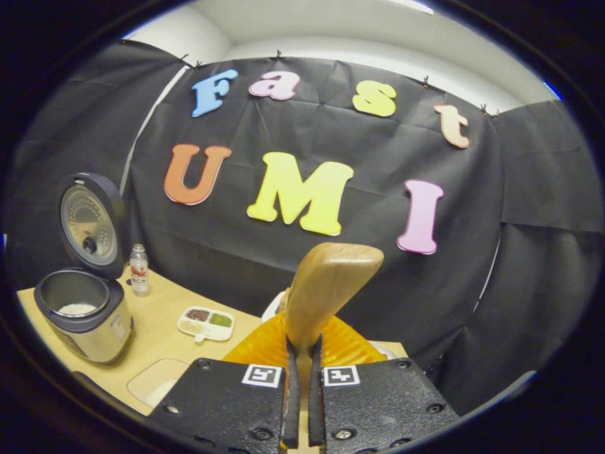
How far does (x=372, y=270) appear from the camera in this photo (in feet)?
0.27

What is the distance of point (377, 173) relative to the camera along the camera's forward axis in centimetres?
71.0

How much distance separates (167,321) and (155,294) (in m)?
0.18

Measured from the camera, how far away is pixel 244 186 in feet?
2.50

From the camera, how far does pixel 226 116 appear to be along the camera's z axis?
2.461 ft

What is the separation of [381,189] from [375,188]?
0.02m

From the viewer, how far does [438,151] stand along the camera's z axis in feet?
2.18

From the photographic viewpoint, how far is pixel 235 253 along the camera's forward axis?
2.470 ft

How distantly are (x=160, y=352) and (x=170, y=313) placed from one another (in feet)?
0.65

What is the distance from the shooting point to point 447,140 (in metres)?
0.66

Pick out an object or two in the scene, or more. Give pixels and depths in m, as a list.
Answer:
- wooden spoon [329, 286]: 0.084 m
- small bottle [138, 270]: 0.472 m

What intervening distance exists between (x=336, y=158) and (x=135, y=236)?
3.191 feet

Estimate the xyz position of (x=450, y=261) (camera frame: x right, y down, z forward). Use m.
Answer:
(0.591, 0.152, 0.642)

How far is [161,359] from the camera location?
272 millimetres

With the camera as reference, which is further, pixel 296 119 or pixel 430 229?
pixel 296 119

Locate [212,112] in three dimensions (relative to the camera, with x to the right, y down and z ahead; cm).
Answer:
(-41.8, -61.1, 73.9)

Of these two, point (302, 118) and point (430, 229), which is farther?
point (302, 118)
